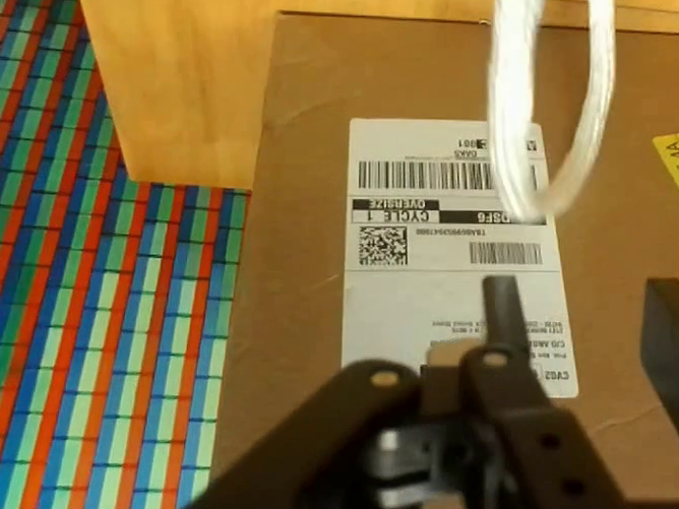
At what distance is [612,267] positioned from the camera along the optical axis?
34.5 cm

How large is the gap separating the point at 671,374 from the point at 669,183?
0.26m

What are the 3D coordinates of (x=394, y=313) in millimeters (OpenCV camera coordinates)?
(25, 26, 334)

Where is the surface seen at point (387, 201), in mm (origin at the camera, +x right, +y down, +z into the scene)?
(24, -26, 367)

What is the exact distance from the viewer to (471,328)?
0.33 metres

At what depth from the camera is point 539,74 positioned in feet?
1.36

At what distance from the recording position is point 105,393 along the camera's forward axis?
808mm

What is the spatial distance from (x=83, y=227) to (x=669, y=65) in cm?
67.7

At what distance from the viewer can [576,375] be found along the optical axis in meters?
0.32

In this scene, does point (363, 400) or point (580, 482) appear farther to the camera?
point (363, 400)

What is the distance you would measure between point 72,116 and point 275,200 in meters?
0.67

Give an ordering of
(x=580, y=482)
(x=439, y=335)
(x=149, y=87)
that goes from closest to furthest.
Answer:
1. (x=580, y=482)
2. (x=439, y=335)
3. (x=149, y=87)

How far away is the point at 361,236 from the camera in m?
0.36

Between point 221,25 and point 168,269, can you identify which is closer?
point 221,25

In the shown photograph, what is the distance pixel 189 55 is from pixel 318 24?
0.09 meters

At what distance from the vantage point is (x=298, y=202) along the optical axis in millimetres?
368

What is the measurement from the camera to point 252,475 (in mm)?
100
